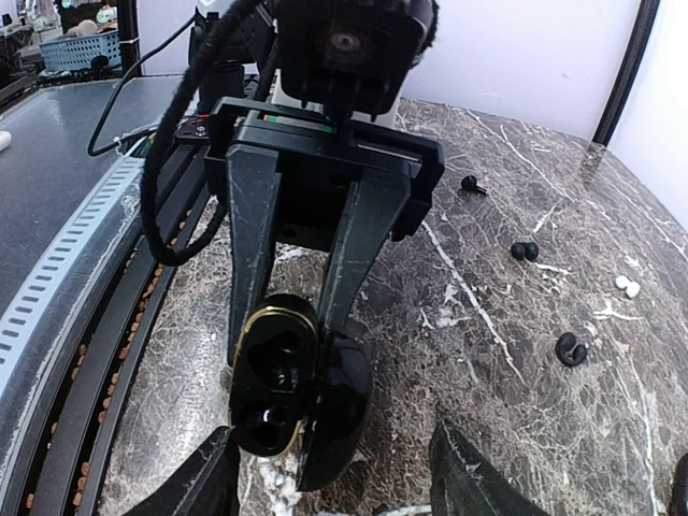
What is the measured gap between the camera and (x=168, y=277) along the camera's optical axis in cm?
24.6

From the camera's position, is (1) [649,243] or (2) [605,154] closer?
(1) [649,243]

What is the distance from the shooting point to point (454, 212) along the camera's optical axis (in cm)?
34.4

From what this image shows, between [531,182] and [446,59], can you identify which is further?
[446,59]

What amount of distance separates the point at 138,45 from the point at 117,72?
8.6 centimetres

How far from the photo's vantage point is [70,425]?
15.7 cm

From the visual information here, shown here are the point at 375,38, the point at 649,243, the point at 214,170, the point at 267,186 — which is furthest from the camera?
the point at 649,243

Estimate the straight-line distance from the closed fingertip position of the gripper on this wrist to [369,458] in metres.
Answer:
0.095

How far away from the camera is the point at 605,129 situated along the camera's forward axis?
632mm

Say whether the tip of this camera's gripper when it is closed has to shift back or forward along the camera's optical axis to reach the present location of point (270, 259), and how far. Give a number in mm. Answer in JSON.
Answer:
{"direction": "forward", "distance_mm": 34}

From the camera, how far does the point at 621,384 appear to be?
210 millimetres

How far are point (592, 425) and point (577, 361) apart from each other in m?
0.049

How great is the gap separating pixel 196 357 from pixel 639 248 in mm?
489

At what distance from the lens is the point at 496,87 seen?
623 millimetres

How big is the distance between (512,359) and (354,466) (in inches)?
5.12

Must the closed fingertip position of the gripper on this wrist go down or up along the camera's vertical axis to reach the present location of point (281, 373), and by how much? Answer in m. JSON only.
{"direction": "up", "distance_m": 0.018}

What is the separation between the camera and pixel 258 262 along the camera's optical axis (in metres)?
0.121

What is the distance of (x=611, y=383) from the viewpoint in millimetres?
211

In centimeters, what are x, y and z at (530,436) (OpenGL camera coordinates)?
(11.9, -10.7, -18.3)

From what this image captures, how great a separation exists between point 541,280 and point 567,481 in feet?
0.572

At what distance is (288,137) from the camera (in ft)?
0.436

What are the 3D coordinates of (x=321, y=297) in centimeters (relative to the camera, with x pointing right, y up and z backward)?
(-0.4, -1.3, -12.7)

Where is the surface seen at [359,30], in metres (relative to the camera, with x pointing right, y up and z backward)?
(0.006, 0.052, -0.073)

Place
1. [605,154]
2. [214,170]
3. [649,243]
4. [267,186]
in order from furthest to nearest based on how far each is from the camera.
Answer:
[605,154] > [649,243] > [214,170] > [267,186]

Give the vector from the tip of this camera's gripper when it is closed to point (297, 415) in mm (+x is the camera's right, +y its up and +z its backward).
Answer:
(-11, 5, -11)

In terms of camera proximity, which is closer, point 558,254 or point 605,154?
point 558,254

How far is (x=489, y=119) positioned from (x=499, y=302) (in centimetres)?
45.1
